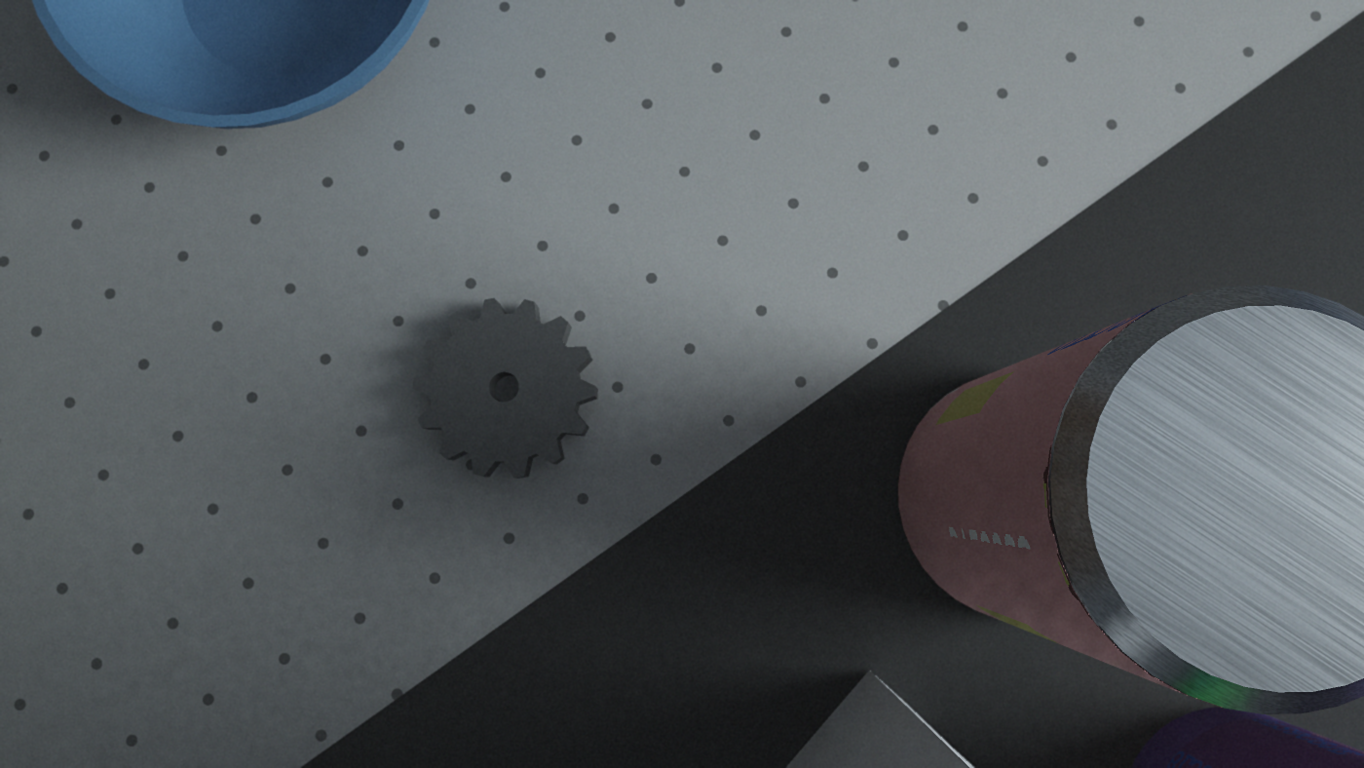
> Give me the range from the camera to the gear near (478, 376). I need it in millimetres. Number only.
268
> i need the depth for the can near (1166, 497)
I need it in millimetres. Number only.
150
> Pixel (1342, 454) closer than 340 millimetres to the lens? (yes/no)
yes
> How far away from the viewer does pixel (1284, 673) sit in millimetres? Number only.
147
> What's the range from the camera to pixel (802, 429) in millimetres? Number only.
274
